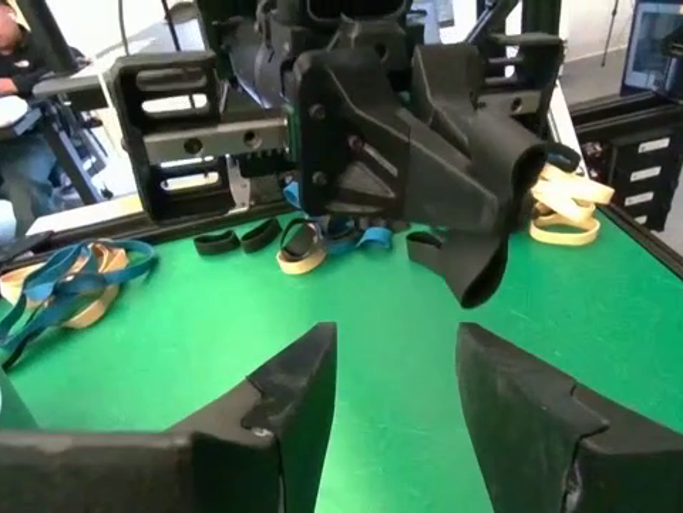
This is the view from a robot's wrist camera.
If I'm looking through this camera, how far away is pixel [544, 311]? Round it.
16 in
Is pixel [464, 361] more distant from the camera than 9.1 in? Yes or no?
no
Which of these two is further from the camera: pixel [19, 211], pixel [431, 441]?
pixel [19, 211]
camera to pixel [500, 200] distance pls
Round it.
5 in
how far away is pixel [152, 287] from the camera in this shot
Round it.
21 in
